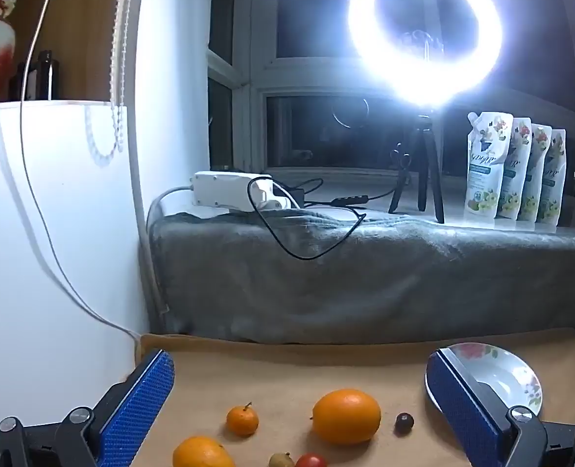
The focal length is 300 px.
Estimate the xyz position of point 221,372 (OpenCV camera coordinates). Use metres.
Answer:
(-0.095, 0.194, 0.387)

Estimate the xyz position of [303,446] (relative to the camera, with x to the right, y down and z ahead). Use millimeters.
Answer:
(16, 233, 271)

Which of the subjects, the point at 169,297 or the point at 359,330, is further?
the point at 169,297

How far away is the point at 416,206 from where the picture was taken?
52.2cm

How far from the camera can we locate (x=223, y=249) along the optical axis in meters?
0.414

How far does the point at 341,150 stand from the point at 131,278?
953mm

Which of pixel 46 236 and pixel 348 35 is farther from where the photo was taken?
pixel 348 35

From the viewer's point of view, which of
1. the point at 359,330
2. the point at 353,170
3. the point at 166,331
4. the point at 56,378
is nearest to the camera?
the point at 56,378

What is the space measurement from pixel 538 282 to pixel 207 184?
1.815 feet

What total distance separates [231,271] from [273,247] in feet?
0.238

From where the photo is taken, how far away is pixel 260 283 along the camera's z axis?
16.11 inches

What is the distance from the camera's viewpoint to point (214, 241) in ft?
1.363

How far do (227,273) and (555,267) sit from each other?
0.534 metres

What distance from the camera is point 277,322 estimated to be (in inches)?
16.21

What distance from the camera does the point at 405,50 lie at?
0.407m

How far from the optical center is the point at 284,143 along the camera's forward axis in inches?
45.58

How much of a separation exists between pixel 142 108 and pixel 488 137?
2.082 feet

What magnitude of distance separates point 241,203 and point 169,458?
340mm

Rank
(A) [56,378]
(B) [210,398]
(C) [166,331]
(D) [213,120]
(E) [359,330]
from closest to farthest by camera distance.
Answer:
(A) [56,378] → (B) [210,398] → (E) [359,330] → (C) [166,331] → (D) [213,120]

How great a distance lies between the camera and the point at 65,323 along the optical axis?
0.260 meters

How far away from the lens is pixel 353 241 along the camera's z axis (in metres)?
0.389

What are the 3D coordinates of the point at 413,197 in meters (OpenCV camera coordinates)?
(0.223, -0.068, 0.502)

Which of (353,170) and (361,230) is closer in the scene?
(361,230)
